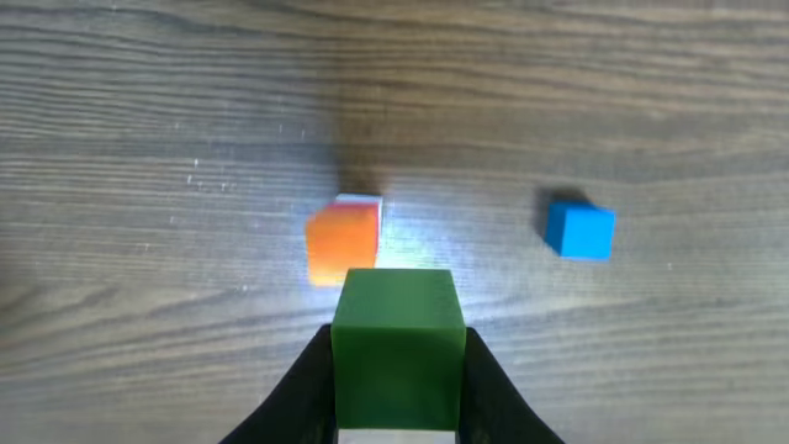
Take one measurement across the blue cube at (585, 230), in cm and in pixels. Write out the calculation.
Real size ≈ 3.6 cm
Opposite edges: (545, 226), (613, 233)
Size in pixels = √((613 - 545)² + (233 - 226)²) = 68 px
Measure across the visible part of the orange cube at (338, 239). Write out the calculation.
Real size ≈ 3.1 cm
Opposite edges: (304, 238), (377, 241)
Size in pixels = √((377 - 304)² + (241 - 238)²) = 73 px
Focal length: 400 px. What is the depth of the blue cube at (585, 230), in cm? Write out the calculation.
Distance from the camera = focal length × real size / size in pixels = 400 × 3.6 / 68 = 21.2 cm
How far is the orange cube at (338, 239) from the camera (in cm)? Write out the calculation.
Distance from the camera = focal length × real size / size in pixels = 400 × 3.1 / 73 = 17.0 cm
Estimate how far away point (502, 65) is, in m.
0.22
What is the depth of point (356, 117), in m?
0.23
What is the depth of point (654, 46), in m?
0.22
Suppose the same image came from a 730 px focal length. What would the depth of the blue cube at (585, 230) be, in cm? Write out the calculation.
Distance from the camera = focal length × real size / size in pixels = 730 × 3.6 / 68 = 38.6 cm
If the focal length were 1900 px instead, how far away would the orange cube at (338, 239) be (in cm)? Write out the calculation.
Distance from the camera = focal length × real size / size in pixels = 1900 × 3.1 / 73 = 80.7 cm
